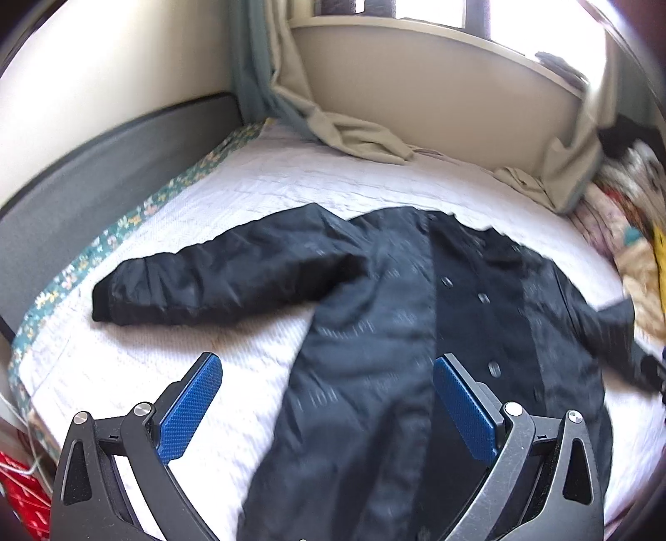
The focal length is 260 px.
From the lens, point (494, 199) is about 24.6 in away.
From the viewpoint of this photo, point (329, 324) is 11.4 in away.
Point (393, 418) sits 8.5 in from the camera.
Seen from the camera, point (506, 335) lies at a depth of 11.9 in.
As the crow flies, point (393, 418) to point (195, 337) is 10.5 in.
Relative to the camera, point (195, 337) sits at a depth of 12.3 in.
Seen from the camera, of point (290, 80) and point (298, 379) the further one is point (290, 80).
